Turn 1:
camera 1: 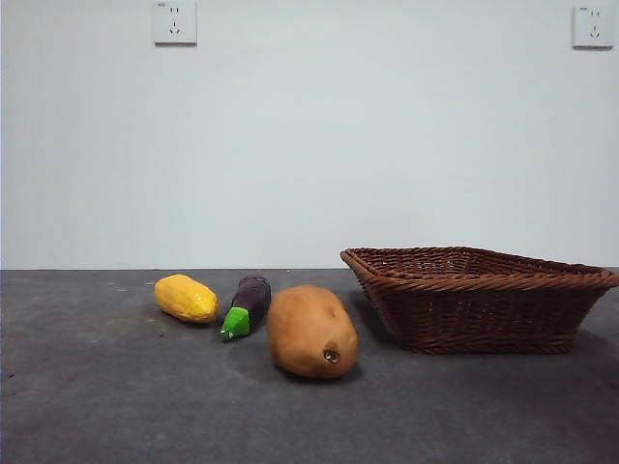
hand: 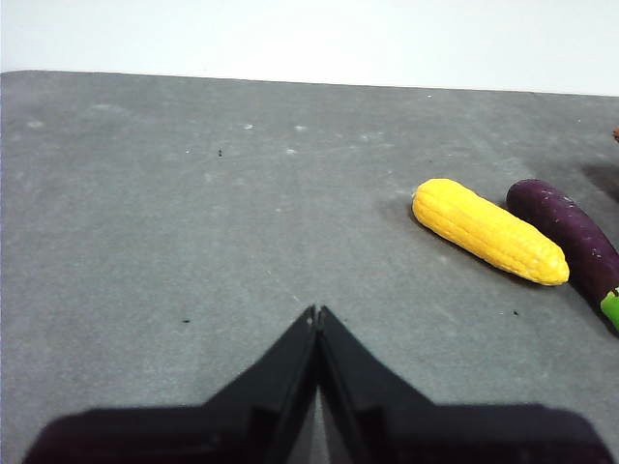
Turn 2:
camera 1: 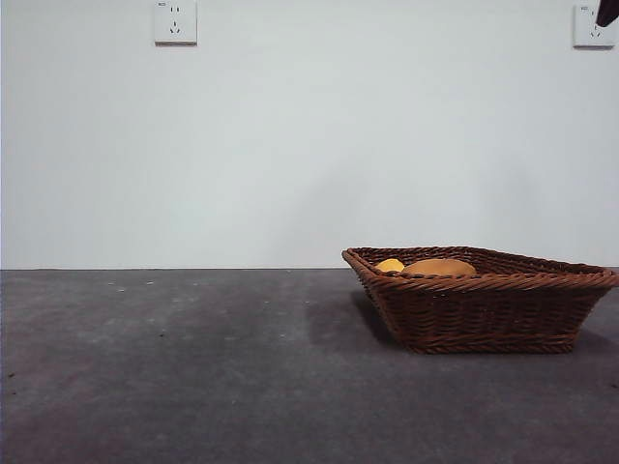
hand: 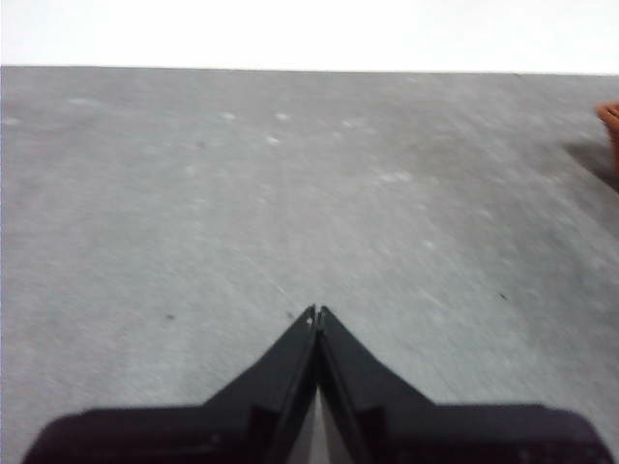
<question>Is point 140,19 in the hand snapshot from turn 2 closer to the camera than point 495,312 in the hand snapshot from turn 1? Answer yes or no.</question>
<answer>No</answer>
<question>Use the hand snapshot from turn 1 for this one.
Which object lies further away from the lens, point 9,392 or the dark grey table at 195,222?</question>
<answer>The dark grey table at 195,222</answer>
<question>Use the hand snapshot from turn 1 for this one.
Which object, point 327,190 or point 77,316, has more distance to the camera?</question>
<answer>Point 327,190</answer>
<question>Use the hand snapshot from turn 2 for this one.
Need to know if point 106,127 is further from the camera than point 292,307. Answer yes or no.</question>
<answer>Yes</answer>
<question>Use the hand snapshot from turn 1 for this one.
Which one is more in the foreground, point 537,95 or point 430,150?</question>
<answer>Point 430,150</answer>
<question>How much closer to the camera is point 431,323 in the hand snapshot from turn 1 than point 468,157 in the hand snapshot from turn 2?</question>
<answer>19.0 centimetres</answer>
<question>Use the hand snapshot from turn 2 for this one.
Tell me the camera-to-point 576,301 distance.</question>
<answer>30.2 centimetres</answer>
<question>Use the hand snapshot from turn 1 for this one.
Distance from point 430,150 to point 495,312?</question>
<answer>26.4 centimetres</answer>
